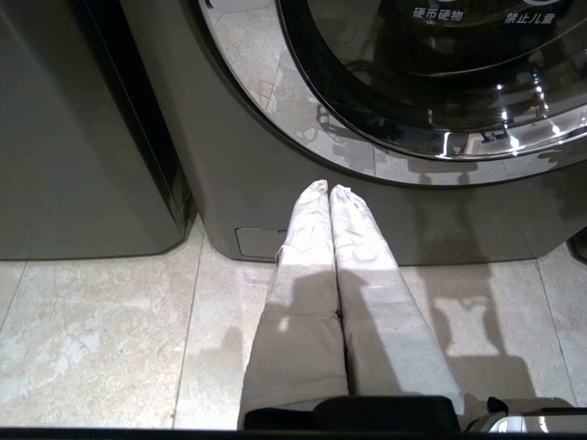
Can the camera see the floor right now? yes
How far does the spot at pixel x=4, y=365 sit from the spot at pixel x=48, y=158? Report lengths in mm. 438 millimetres
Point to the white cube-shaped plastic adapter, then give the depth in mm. can't see any white cube-shaped plastic adapter
i need the depth for the spot at pixel x=290, y=106
Report lengths in mm. 397 millimetres
